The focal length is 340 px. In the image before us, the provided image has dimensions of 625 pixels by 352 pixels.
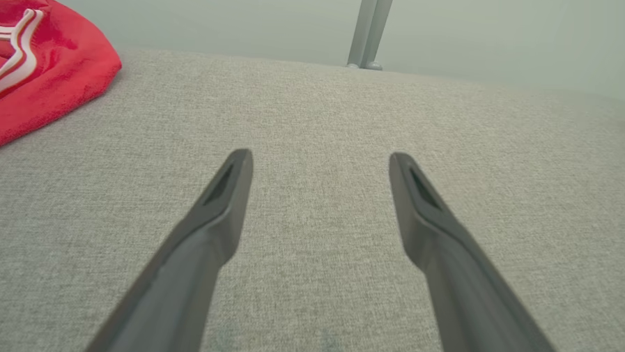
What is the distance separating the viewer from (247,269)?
0.551 ft

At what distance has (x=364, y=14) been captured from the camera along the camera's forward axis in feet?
2.075

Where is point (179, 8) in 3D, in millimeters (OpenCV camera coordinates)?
(-237, -299, 572)

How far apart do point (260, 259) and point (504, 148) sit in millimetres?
232

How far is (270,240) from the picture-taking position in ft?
0.597

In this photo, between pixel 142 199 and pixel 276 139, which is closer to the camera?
pixel 142 199

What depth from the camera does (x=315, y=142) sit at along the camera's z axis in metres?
0.248

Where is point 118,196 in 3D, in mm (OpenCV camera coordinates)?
(-106, 11, 185)

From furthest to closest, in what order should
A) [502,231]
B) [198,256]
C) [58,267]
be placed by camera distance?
[502,231] > [58,267] > [198,256]

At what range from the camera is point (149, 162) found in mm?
206

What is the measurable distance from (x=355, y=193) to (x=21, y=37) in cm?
27.2

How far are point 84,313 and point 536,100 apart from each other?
480 millimetres

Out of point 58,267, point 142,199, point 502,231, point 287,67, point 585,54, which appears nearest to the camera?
point 58,267

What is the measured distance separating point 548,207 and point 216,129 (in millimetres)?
241

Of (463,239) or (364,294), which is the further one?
(364,294)

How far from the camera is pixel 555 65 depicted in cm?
79.2

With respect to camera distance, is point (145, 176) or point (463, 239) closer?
point (463, 239)

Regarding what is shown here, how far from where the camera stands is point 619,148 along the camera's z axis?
34.0 centimetres

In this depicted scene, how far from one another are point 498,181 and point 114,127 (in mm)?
275

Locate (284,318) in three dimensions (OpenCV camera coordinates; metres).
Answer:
(-0.012, 0.063, 0.156)

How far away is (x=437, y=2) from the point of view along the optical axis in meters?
0.645

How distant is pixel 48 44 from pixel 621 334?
42.4 centimetres

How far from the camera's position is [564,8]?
0.690 meters
